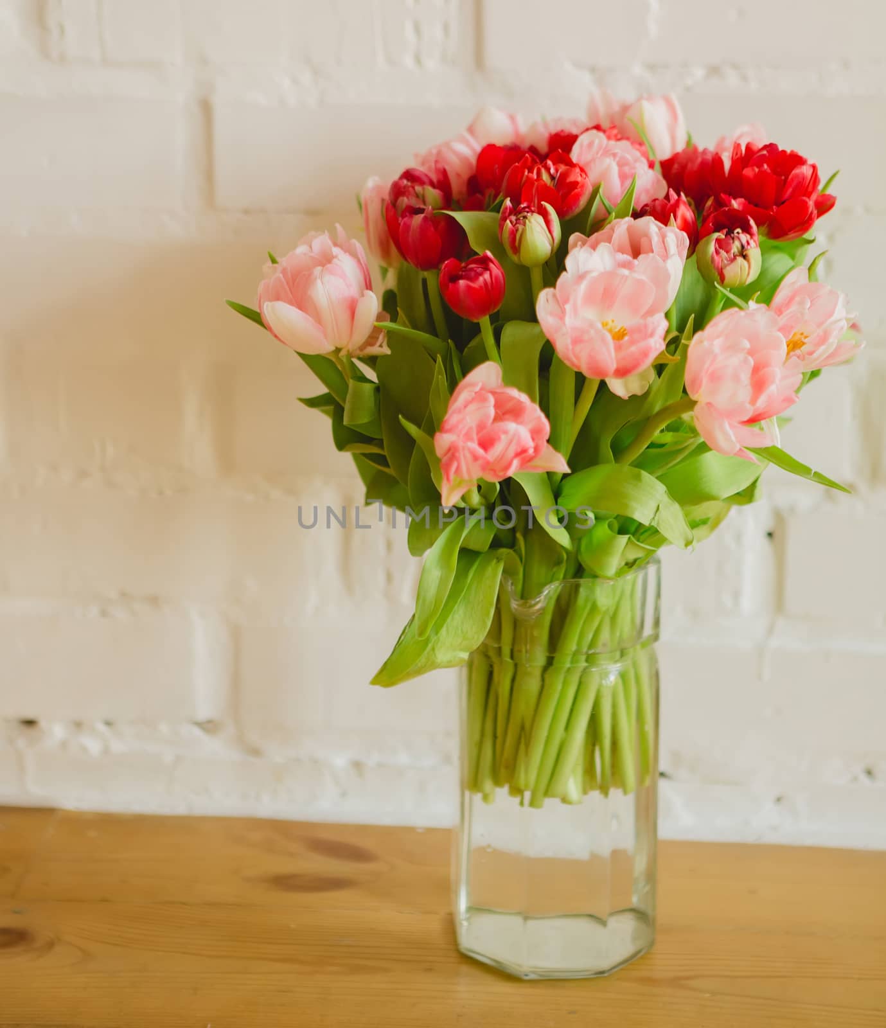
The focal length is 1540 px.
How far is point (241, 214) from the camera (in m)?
0.958
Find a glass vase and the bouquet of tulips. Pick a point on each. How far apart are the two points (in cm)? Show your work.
Glass vase: pixel (560, 781), depth ≈ 82.3 cm
Bouquet of tulips: pixel (559, 381), depth ≈ 75.0 cm
Difference in the image plane ≈ 20.8 cm
Depth difference = 82.3 − 75.0 = 7.3 cm
Total distance = √(difference in the image plane² + depth difference²) = √(20.8² + 7.3²) = 22.0 cm
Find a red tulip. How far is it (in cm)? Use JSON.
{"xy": [775, 189], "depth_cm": 73.2}
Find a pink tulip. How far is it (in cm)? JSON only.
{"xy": [739, 378], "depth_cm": 68.3}
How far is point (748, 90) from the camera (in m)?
0.927
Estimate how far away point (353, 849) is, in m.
0.991
